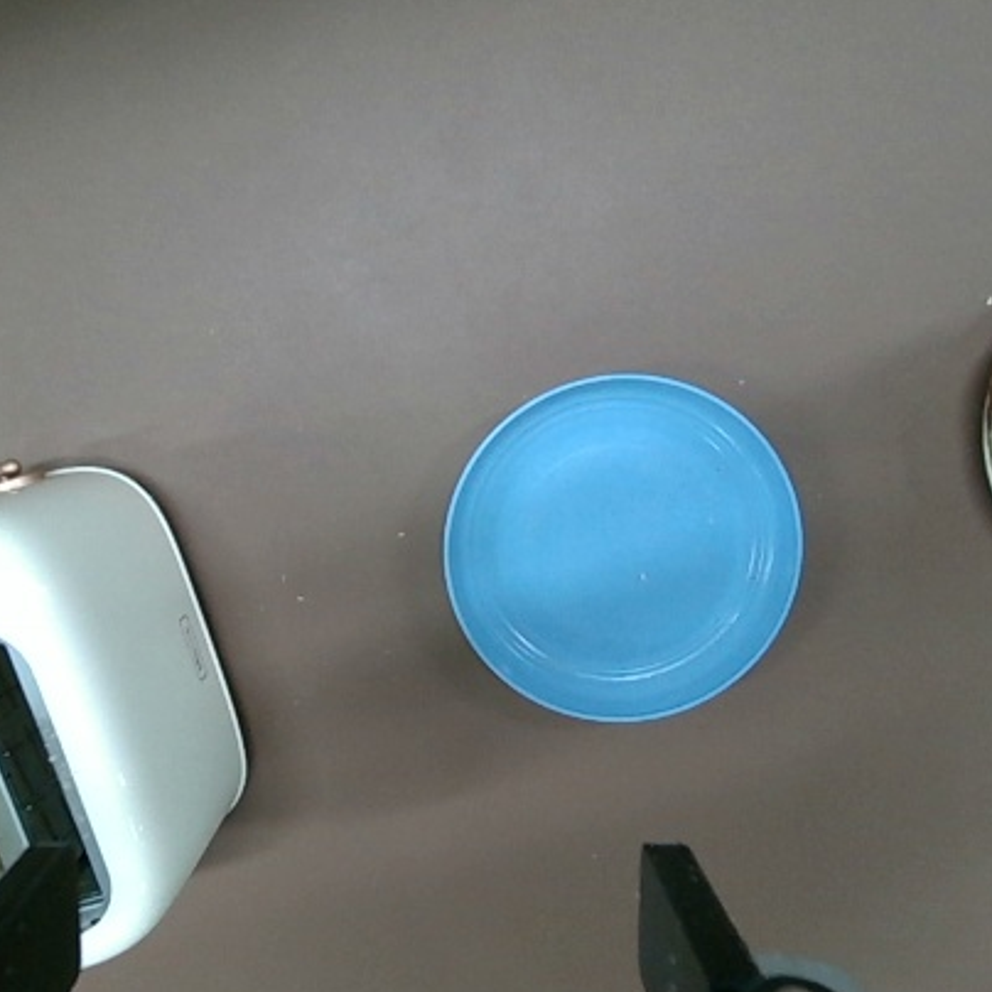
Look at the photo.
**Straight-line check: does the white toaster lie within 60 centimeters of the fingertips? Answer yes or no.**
yes

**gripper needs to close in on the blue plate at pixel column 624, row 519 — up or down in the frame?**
up

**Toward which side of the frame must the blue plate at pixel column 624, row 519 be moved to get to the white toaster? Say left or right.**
left

